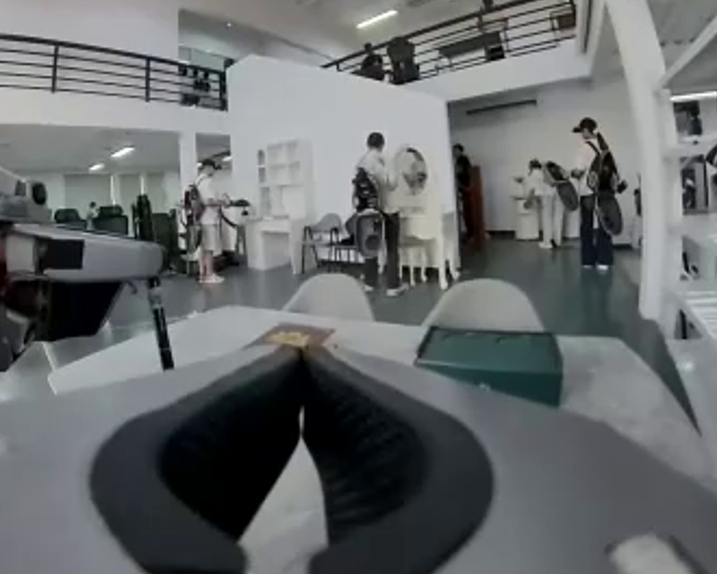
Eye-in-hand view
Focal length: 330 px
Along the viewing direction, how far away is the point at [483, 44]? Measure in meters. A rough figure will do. 4.41
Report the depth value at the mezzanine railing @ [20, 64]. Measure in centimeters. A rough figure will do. 242
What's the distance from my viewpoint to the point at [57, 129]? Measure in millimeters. 3271
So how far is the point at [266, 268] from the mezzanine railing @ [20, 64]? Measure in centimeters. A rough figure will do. 505
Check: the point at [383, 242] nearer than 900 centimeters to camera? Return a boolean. true
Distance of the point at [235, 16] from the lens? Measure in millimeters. 4960
